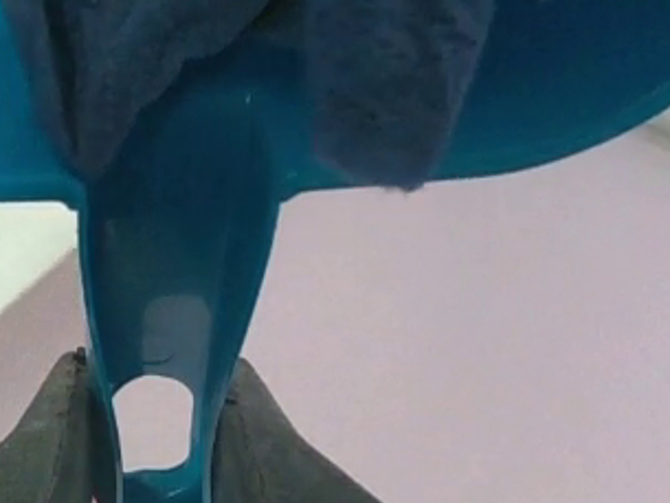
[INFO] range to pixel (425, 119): 98 millimetres
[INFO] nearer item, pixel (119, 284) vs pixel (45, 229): pixel (119, 284)
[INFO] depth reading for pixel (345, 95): 97 millimetres
